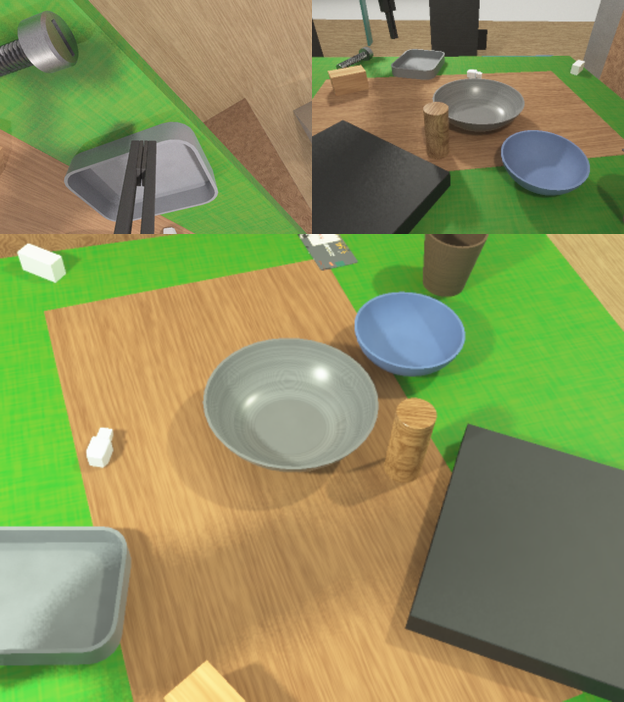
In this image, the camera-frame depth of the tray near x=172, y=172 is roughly 263 mm.
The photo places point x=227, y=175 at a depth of 271 mm.
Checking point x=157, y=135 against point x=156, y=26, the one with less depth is point x=157, y=135.
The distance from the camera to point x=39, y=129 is 226 mm.
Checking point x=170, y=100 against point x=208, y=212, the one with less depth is point x=170, y=100.
